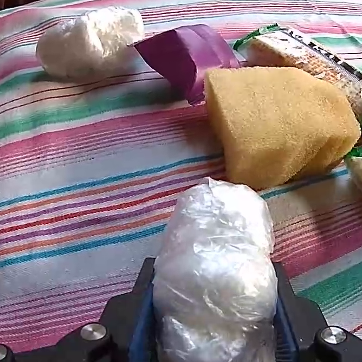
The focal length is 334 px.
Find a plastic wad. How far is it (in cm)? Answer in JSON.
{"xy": [216, 287], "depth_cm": 8.7}
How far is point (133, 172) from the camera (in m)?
0.15
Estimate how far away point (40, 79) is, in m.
0.19
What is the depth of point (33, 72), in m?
0.19
